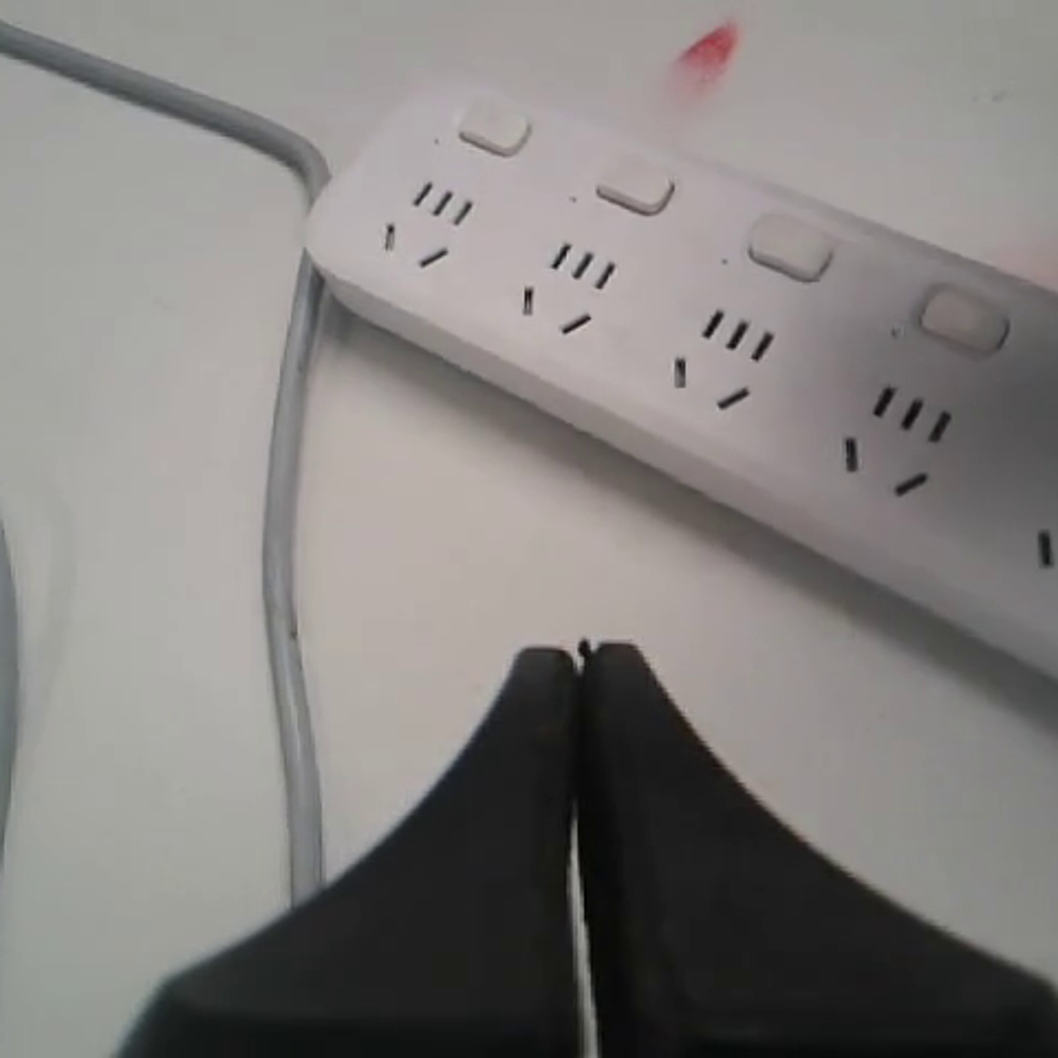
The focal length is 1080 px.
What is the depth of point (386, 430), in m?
0.279
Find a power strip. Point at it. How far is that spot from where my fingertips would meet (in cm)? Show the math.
Where the fingertips would meet: at (584, 769), depth ~ 12.0 cm
Power strip: at (1045, 472), depth ~ 21.8 cm
Forward = object depth - fingertip depth = 21.8 - 12.0 = 9.8 cm
Right of the fingertips ~ 9.3 cm
Down from the fingertips ~ -3.3 cm
Distance = sqrt(forward**2 + right**2 + down**2) = sqrt(9.8**2 + 9.3**2 + (-3.3)**2) = 13.9 cm
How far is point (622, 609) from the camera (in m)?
0.252
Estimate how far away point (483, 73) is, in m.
0.320
